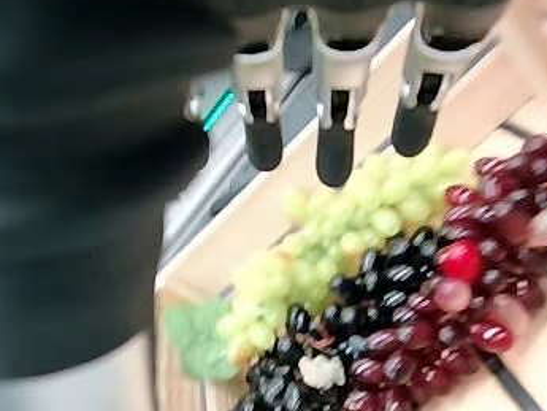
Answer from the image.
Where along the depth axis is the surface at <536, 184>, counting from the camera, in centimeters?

The range from the camera to the surface at <536, 184> is 22.9 cm.

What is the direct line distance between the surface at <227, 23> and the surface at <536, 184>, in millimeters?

The vector from the surface at <227, 23> to the surface at <536, 184> has a length of 207 mm.

